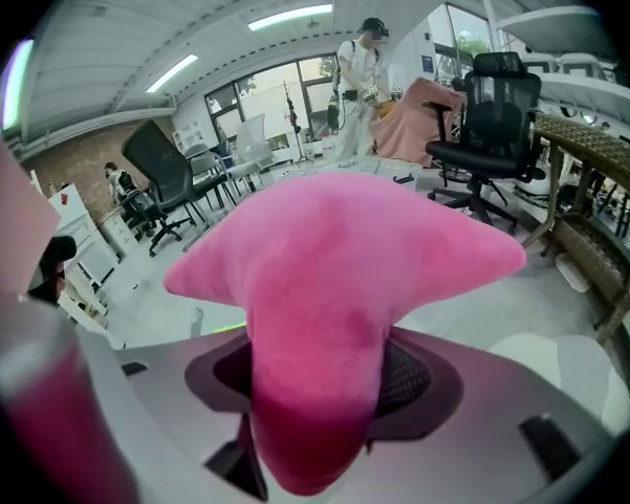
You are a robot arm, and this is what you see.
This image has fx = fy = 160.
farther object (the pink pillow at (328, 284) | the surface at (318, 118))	The surface at (318, 118)
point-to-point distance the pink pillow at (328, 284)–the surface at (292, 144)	453 cm
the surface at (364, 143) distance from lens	137 cm
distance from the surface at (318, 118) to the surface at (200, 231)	394 cm
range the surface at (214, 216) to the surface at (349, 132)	181 cm
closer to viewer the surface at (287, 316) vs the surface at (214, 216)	The surface at (287, 316)
